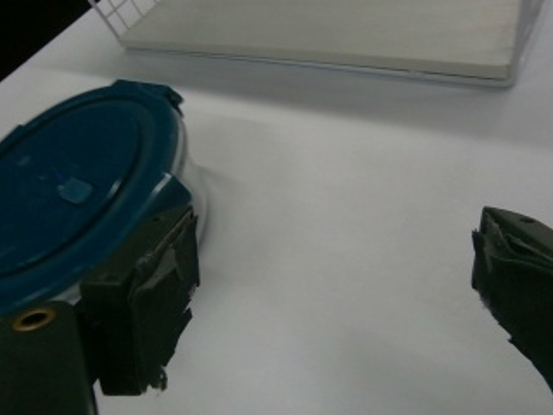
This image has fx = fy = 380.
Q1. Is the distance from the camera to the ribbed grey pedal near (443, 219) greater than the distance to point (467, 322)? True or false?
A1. This photo doesn't show any ribbed grey pedal.

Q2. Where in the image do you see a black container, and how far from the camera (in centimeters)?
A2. I can't tell, because I don't see any black container.

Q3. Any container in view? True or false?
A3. true

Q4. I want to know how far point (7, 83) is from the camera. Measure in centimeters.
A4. approximately 47.7 centimeters

